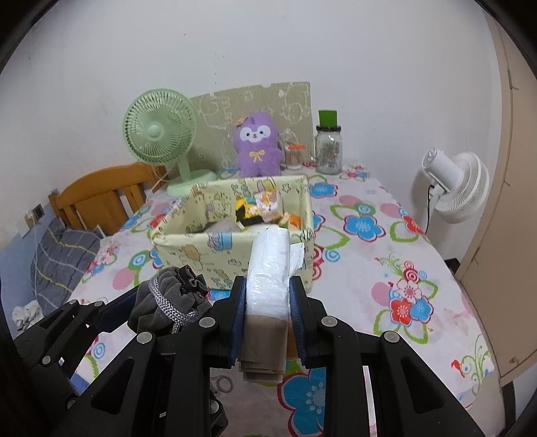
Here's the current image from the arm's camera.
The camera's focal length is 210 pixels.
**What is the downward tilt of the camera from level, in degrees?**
32°

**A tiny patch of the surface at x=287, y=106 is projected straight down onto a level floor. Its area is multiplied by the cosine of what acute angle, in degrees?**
89°

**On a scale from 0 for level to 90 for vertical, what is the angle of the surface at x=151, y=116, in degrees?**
78°

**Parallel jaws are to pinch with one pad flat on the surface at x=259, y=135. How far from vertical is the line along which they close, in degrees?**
43°

